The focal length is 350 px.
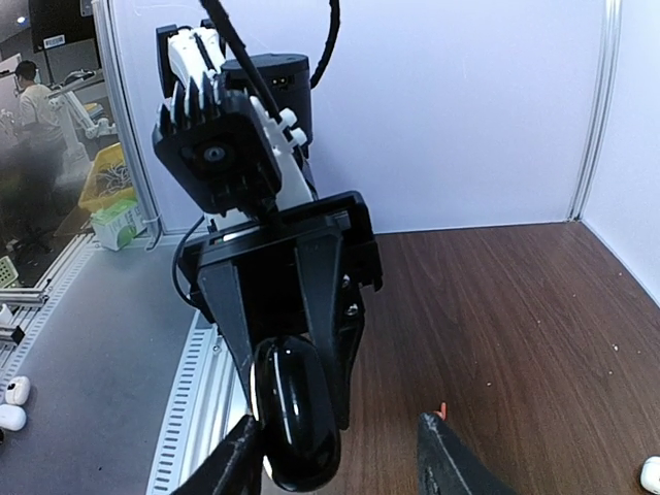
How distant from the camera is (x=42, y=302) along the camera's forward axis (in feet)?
1.792

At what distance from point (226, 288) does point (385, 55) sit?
561 millimetres

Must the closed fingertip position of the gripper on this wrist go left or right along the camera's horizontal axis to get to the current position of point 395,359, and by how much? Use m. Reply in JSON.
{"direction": "right", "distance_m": 0.079}

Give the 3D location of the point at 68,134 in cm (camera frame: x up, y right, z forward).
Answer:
(40.1, -96.5, 97.0)

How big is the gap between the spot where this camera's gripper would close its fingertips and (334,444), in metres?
0.010

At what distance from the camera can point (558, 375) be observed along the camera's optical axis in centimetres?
39.0

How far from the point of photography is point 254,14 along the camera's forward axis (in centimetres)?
50.1

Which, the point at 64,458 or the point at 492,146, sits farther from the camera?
the point at 492,146

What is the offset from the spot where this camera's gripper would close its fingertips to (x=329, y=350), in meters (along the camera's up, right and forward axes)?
(0.016, -0.004, 0.032)

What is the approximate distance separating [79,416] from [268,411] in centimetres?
46.3

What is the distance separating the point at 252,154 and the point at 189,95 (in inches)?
1.18

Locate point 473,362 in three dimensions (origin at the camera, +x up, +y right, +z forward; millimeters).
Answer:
(-158, 187, 429)

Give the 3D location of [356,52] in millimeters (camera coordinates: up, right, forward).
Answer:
(340, 38, 552)

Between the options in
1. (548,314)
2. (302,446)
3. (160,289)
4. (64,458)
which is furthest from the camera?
(160,289)

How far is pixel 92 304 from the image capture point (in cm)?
54.7

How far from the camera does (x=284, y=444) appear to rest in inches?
3.68

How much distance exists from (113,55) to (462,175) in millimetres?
744

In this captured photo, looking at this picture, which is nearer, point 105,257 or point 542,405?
point 542,405

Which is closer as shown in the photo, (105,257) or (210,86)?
(210,86)

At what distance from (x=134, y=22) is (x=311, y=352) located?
0.682 m

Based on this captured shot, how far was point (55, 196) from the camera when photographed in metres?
1.071

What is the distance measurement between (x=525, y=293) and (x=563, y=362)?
0.148m

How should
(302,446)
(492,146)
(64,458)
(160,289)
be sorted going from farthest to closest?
(492,146), (160,289), (64,458), (302,446)

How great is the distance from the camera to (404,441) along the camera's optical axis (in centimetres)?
34.8

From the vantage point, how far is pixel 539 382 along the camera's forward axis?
1.271ft

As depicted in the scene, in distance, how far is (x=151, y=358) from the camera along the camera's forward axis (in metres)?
0.451

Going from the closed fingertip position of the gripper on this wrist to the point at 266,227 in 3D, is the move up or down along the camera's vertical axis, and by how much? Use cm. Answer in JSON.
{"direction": "up", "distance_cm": 6.3}
